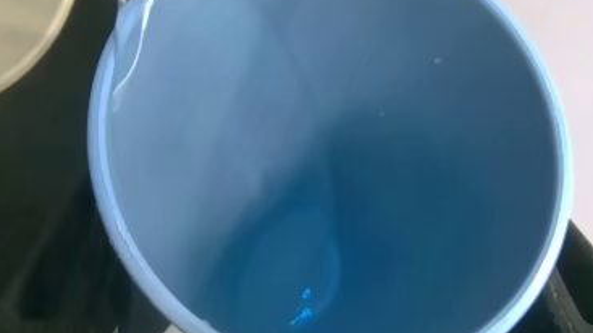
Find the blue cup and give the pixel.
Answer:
(335, 162)

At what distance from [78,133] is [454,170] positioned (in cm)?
21.5

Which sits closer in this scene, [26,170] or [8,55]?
[8,55]

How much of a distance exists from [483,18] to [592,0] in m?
0.28

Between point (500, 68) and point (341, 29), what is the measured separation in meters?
0.03

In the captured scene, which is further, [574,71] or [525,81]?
[574,71]

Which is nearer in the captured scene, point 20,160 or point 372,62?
point 372,62

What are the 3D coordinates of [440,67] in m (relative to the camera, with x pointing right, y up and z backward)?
(0.028, 0.019, -0.104)

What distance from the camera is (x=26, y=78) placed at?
22.9cm

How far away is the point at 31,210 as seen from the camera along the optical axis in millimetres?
249

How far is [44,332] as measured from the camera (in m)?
0.07

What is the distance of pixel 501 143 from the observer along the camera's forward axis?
9.6cm

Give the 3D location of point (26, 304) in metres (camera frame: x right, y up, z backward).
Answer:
(-0.041, -0.021, -0.076)

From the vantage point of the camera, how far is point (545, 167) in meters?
0.09

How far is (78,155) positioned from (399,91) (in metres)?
0.21

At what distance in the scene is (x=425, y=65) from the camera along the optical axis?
0.11m

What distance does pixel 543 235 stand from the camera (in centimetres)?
8.0

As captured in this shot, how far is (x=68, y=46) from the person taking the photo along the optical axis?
248 millimetres
